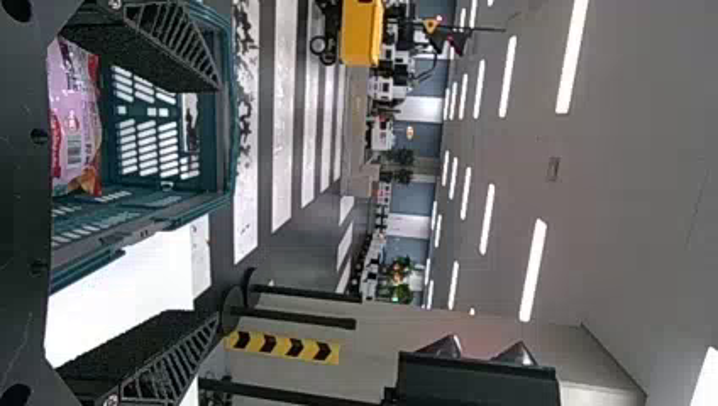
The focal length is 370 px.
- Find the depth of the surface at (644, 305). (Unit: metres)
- Estimated at 2.290 m.
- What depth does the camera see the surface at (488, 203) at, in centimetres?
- Maybe 634.6 cm.
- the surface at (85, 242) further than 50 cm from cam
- no
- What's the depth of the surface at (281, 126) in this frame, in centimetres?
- Depth: 327.2 cm.
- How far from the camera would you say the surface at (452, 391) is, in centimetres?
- About 163.8 cm from the camera.
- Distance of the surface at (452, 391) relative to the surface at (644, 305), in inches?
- roughly 60.4 in
